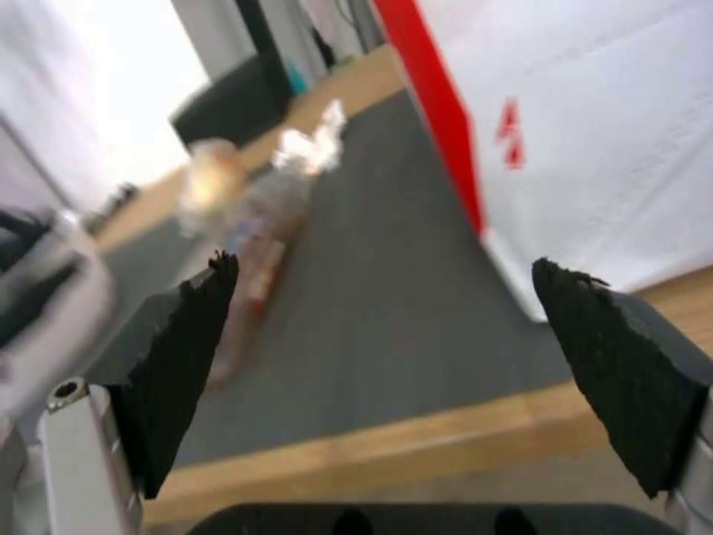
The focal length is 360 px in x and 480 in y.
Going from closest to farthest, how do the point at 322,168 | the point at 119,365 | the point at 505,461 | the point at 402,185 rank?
the point at 119,365
the point at 505,461
the point at 402,185
the point at 322,168

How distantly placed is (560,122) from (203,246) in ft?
1.385

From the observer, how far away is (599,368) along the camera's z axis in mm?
94

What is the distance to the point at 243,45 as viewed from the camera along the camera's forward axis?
935 mm

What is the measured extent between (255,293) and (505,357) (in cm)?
22.1

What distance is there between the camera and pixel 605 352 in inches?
3.63

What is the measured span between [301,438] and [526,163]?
171 mm

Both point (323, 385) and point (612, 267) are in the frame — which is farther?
point (323, 385)

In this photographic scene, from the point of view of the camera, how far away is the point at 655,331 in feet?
0.270

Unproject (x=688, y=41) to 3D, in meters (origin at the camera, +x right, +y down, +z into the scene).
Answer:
(0.114, -0.059, 0.124)

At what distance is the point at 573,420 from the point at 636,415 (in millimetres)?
91

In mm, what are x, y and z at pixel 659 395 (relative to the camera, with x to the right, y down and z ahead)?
(65, 20, 77)

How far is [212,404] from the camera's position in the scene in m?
0.281

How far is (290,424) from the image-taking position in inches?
9.26

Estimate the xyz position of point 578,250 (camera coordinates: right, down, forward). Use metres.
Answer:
(0.103, -0.006, 0.168)

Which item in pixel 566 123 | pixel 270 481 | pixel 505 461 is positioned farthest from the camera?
pixel 270 481

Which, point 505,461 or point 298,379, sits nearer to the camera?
point 505,461

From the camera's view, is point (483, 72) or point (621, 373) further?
point (483, 72)

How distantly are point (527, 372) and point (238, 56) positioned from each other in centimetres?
93.4

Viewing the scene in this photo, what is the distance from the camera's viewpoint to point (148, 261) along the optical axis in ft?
1.752

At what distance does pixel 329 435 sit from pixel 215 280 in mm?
130

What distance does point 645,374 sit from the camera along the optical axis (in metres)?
0.080

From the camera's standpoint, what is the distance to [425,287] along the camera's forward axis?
0.259 meters
